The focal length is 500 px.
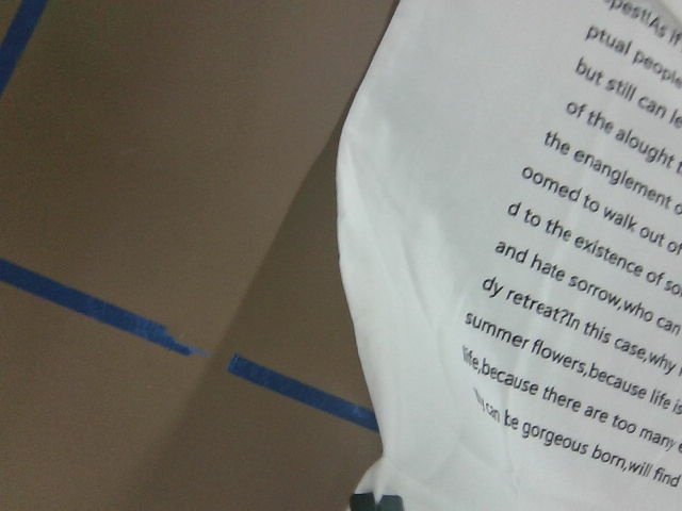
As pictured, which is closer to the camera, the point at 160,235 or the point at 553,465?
the point at 160,235

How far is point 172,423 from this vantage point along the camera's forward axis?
258 millimetres

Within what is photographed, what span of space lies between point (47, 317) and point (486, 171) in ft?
0.783

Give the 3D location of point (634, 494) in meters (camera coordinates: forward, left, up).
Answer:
(0.297, -0.177, -0.142)

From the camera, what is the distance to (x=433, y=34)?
266 mm

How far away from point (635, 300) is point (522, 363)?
0.268ft

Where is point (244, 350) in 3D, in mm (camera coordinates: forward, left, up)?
(262, 51, -49)

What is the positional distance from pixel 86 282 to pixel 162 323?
4.1 centimetres

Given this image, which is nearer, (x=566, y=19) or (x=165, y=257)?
(x=165, y=257)

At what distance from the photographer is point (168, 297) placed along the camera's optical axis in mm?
253

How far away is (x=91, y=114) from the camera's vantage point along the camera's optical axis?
240 millimetres

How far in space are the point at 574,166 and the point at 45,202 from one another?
0.918ft

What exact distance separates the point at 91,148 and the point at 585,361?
11.44 inches

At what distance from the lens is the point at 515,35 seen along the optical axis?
27.2 cm

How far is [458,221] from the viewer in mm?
271

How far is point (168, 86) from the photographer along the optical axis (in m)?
0.246

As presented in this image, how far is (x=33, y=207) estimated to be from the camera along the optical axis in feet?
0.781

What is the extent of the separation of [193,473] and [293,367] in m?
0.076

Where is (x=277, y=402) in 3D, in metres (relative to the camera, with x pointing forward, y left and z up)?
(0.267, 0.034, -0.078)

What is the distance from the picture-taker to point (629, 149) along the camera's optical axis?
0.286 meters

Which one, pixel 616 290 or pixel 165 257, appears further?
pixel 616 290
